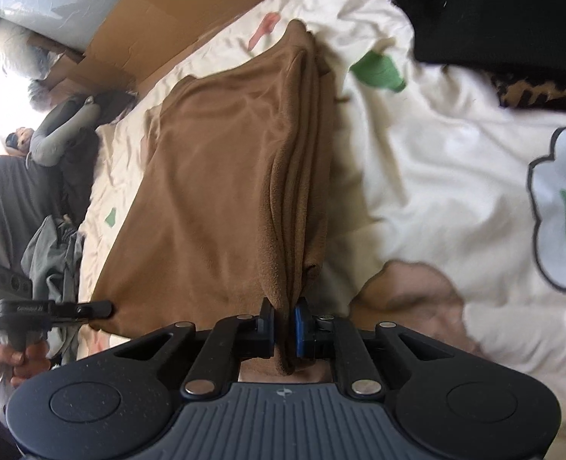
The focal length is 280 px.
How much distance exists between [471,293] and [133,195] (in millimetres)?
510

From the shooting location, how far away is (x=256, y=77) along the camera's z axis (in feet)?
0.704

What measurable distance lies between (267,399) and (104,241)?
1.930 ft

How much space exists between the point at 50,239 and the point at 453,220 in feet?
2.841

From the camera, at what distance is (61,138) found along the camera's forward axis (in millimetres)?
595

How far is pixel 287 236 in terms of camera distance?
14.6 centimetres

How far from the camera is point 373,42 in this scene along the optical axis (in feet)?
0.695

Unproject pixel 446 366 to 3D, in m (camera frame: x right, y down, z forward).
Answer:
(0.042, 0.035, 0.057)

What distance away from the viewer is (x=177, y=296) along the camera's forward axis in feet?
0.576

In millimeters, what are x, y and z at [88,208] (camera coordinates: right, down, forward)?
(-517, -62, 613)

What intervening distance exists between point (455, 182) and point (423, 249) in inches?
1.92

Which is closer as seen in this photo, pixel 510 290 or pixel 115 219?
pixel 510 290

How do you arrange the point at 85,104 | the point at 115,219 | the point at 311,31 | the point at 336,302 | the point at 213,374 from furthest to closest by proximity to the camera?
the point at 85,104 → the point at 115,219 → the point at 311,31 → the point at 336,302 → the point at 213,374

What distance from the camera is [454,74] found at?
17.0 cm

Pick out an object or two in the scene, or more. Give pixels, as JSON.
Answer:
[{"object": "brown garment", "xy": [219, 193]}]

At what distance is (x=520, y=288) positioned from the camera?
0.122 metres

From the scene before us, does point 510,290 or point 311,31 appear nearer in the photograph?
point 510,290

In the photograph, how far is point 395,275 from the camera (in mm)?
168
